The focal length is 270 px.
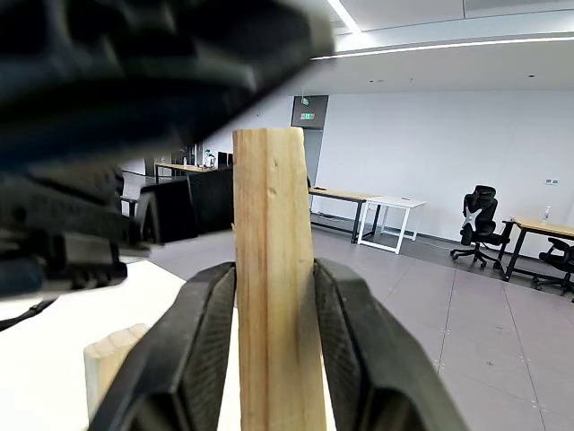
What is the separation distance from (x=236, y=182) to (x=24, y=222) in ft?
0.217

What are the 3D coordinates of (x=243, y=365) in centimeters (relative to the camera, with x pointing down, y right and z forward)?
(4.4, -1.3, 9.6)

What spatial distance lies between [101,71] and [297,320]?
8.6 centimetres

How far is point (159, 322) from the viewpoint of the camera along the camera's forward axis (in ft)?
0.219

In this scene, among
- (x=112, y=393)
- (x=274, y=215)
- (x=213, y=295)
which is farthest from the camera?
(x=274, y=215)

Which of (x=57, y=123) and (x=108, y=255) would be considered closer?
(x=57, y=123)

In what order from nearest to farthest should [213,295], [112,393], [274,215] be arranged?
[112,393], [213,295], [274,215]

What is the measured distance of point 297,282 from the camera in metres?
0.096

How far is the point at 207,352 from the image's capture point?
0.065 metres

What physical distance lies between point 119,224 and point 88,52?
85mm

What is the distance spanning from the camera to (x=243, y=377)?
0.096 metres

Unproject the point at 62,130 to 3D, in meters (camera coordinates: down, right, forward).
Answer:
(-0.025, -0.050, 0.062)

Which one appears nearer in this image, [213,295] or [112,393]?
[112,393]

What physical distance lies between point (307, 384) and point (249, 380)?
0.020 m

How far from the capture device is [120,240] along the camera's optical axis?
0.423ft

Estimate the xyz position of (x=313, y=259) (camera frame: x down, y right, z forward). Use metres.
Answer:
(0.007, 0.012, 0.100)

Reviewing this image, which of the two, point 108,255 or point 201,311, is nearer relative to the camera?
point 201,311

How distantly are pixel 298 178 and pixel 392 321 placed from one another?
0.195 ft

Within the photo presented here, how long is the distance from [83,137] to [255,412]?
95 mm

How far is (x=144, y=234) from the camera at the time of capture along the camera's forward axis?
14.4 centimetres

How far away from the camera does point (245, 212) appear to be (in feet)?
0.328

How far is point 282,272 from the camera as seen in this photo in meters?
0.096

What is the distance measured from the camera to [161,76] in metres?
0.065
